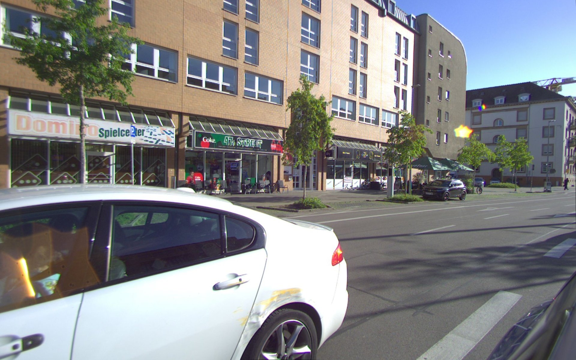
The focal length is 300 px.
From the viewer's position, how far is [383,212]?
44.7 ft

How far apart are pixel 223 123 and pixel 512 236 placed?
16165mm

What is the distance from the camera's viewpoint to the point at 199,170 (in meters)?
21.0

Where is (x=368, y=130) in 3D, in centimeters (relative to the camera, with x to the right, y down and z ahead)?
(817, -427, 2870)

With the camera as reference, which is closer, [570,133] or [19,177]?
[19,177]

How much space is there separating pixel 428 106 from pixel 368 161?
11502 mm

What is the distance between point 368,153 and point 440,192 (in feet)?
24.7

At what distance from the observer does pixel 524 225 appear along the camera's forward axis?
32.5ft

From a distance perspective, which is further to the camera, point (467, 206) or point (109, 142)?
point (467, 206)

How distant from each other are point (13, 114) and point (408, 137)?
74.1 ft

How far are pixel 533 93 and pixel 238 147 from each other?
208 ft

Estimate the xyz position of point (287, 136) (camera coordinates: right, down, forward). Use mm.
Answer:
(180, -1909, 14899)

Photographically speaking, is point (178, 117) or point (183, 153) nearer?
point (178, 117)

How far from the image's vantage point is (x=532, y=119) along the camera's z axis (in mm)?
55270

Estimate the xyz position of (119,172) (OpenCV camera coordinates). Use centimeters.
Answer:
(-875, -22, 1580)

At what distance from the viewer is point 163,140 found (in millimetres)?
15843

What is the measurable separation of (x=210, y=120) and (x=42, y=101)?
9.65m

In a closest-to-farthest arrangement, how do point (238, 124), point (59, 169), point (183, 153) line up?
1. point (59, 169)
2. point (183, 153)
3. point (238, 124)

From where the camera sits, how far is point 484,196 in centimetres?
2653

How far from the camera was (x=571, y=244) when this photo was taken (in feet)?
22.6

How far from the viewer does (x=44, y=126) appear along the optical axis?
499 inches

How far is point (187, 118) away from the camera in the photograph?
2102cm

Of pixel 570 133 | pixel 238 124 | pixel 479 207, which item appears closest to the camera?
pixel 479 207
